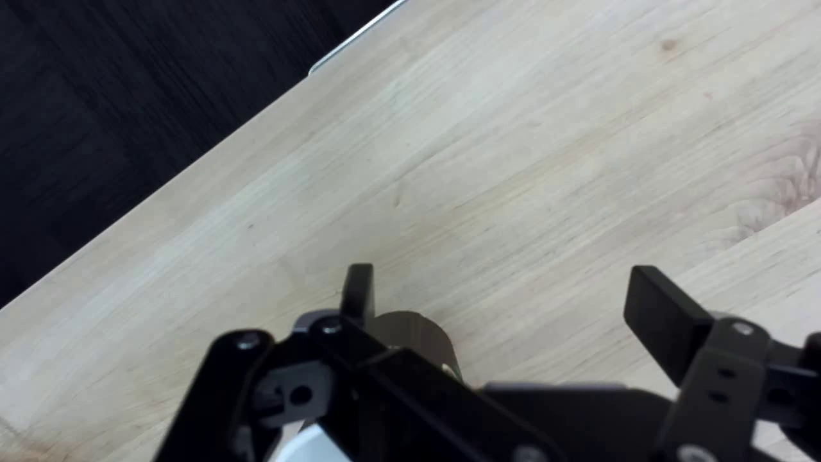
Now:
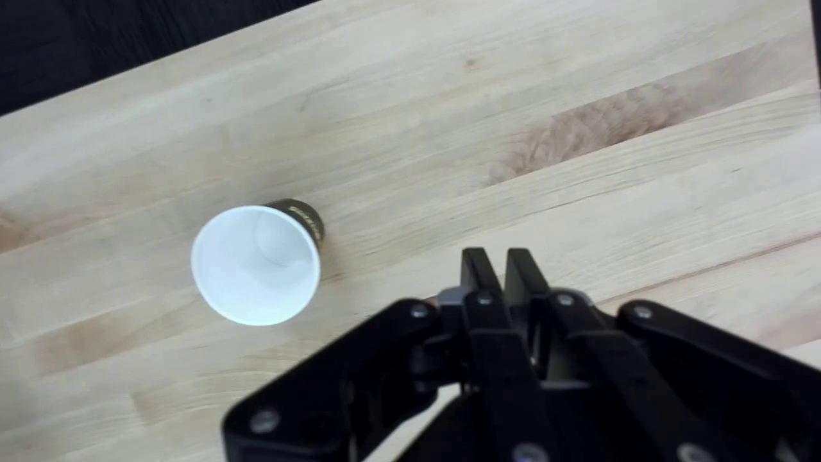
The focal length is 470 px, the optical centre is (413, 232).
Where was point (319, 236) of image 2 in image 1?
hidden
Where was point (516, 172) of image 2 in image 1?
[785, 207]
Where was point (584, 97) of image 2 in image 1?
out of view
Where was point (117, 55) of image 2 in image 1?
[152, 135]
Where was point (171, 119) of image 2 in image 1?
[208, 267]
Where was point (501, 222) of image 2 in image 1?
[769, 294]
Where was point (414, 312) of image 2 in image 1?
on the gripper
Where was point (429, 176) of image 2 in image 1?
[628, 252]
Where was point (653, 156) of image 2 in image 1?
out of view
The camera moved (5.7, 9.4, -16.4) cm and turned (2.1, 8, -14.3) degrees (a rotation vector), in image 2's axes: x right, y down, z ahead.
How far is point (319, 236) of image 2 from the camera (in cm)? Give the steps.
Same point in image 1: hidden, so can't triangulate
Estimated depth ≈ 40.2 cm
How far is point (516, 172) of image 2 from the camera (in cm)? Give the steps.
Same point in image 1: (785, 207)
Lens distortion: small
With the camera's turn undone = (785, 207) rotated by (-2.1, -8, 14.3) degrees = (683, 302)
Shift in x = 683 - 516 = 167 px
Pixels from centre = 683 - 413 = 270 px
Depth = (focal length × move right - pixels from centre × move ahead) / shift = (470 × 5.7 - 270 × (-16.4)) / 167 = (2679 - (-4428)) / 167 = 7107 / 167 = 42.6 cm
